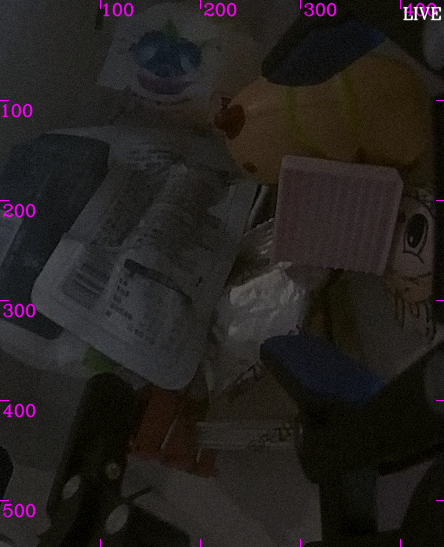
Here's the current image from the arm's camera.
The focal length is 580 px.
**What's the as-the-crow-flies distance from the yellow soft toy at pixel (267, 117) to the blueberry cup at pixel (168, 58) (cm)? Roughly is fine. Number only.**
6

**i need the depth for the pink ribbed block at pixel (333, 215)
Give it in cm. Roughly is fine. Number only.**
20

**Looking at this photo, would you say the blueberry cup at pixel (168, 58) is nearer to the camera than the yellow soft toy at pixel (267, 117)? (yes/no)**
no

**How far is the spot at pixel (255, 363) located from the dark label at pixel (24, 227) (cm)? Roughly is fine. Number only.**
11

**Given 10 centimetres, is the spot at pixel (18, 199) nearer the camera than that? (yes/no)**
no

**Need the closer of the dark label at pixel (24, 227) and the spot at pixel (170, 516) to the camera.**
dark label at pixel (24, 227)

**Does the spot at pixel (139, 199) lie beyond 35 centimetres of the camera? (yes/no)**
no

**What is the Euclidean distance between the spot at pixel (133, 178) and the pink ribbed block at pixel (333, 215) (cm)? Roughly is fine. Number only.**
9

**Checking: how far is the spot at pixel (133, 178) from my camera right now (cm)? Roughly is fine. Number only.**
24

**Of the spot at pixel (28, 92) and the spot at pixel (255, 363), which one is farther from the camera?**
spot at pixel (28, 92)

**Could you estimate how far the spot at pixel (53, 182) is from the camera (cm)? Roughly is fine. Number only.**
24

